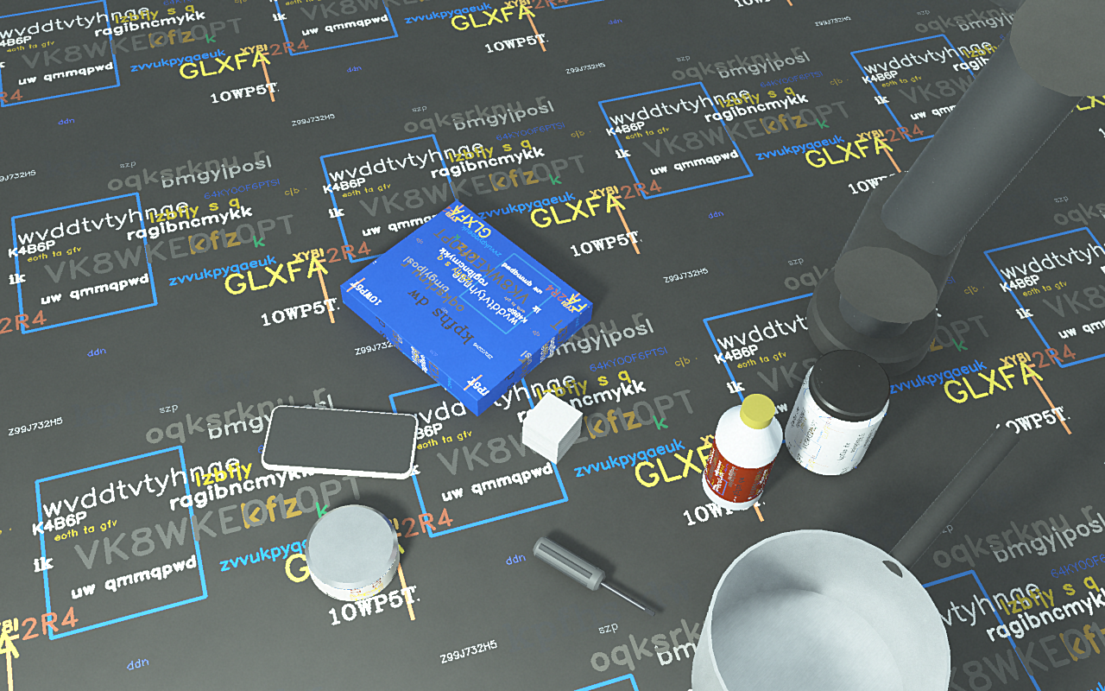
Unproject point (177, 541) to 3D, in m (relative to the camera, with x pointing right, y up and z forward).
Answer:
(-0.355, -0.185, 1.137)

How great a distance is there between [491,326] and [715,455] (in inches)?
10.94

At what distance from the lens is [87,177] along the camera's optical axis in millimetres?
1393

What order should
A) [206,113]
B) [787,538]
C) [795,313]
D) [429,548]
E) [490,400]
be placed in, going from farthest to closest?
1. [206,113]
2. [795,313]
3. [490,400]
4. [429,548]
5. [787,538]

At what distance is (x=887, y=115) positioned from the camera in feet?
4.959

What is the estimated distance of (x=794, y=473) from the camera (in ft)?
3.965

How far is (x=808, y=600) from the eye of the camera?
1126mm

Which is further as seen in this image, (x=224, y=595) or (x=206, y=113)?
(x=206, y=113)

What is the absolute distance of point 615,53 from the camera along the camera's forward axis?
61.24 inches

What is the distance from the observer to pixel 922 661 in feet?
3.406

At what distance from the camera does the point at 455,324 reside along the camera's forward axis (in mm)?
1258

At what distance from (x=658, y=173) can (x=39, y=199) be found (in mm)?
716

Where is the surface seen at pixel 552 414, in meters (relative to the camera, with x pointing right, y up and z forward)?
(0.000, -0.068, 1.187)

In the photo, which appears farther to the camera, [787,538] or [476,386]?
[476,386]

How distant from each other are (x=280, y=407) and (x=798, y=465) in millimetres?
528

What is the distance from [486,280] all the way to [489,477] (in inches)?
8.87

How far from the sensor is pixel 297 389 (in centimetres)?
124.0

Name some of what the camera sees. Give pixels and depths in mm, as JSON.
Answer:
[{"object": "bottle", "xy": [742, 453], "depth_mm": 1101}, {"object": "screwdriver", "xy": [577, 568], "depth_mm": 1116}]
